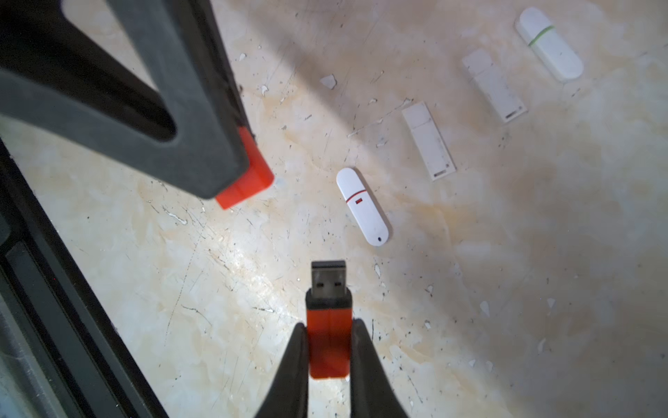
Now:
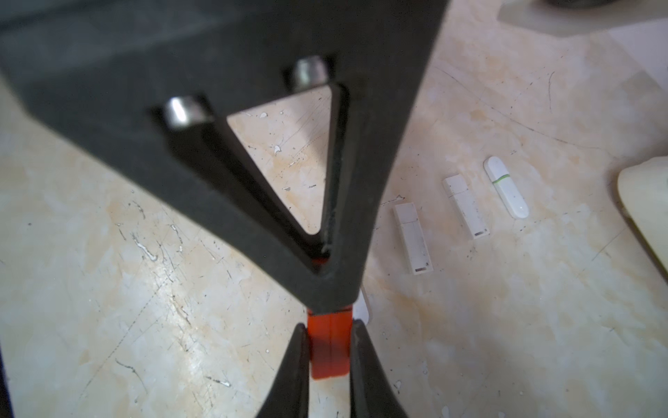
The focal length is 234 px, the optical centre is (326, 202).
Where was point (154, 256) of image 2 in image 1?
[185, 221]
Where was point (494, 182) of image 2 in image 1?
[530, 43]
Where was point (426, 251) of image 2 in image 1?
[445, 151]
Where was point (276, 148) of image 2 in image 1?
[263, 89]
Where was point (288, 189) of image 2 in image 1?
[284, 128]
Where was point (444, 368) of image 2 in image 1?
[479, 267]
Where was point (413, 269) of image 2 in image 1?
[432, 174]
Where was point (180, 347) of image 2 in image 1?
[226, 288]
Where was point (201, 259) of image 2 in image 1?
[222, 214]
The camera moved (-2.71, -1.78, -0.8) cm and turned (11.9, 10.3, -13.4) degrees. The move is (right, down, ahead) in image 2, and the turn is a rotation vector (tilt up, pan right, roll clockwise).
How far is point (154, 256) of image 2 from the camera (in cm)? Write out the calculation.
Match in image 1: (185, 221)
Lens distortion: small
Corrected for the turn = (185, 221) rotated by (-11.9, -10.3, 13.4) degrees = (108, 232)
Shift in x = 108 - 154 = -46 px
Pixels from centre = 108 - 326 = -218 px
Depth = (focal length · move right - pixels from centre · move ahead) / shift = (234 · (-2.71) - (-218) · (-0.8)) / (-46) = (-634.14 - 174.4) / (-46) = -808.54 / (-46) = 17.6 cm
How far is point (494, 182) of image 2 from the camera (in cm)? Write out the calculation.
Match in image 1: (530, 43)
Lens distortion: small, but non-square pixels can throw off triangulation
Estimated depth ≈ 22.7 cm
